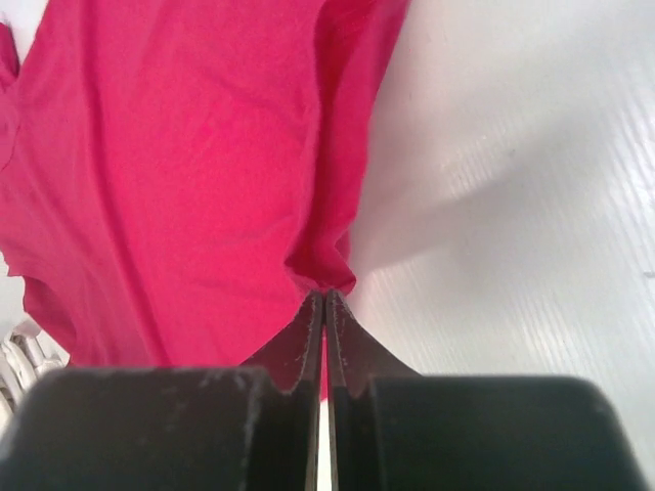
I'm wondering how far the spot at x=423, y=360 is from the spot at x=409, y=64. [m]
0.173
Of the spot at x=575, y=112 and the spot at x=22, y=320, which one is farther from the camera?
spot at x=22, y=320
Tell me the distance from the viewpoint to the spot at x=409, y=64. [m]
0.213
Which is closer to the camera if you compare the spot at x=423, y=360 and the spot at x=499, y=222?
spot at x=499, y=222
